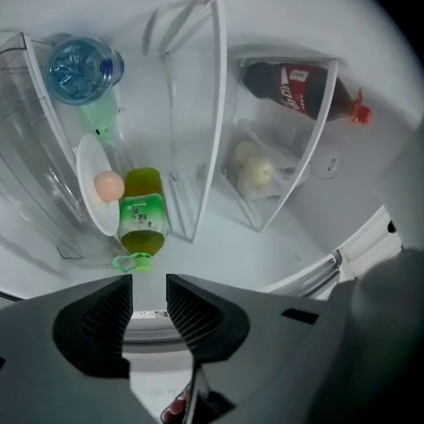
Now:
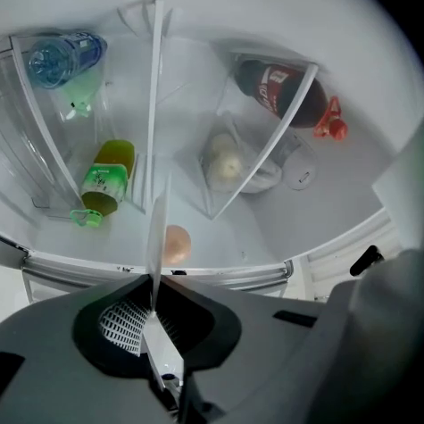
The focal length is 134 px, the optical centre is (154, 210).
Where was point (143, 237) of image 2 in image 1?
[198, 270]
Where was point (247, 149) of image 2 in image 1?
[272, 151]
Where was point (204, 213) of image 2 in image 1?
[250, 227]
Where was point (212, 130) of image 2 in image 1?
[232, 140]
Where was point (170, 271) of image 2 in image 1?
hidden
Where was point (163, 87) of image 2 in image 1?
[178, 105]
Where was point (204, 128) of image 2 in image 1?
[223, 139]
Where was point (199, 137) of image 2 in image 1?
[219, 150]
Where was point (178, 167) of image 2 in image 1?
[205, 184]
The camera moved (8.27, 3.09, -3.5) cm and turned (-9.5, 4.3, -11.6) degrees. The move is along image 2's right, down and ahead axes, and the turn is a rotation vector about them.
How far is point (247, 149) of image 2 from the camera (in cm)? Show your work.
Match in image 1: (272, 151)
Lens distortion: too large to triangulate
Estimated depth: about 34.2 cm
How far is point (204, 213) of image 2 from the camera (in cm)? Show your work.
Match in image 1: (250, 227)
Lens distortion: too large to triangulate
Estimated depth: about 39.5 cm
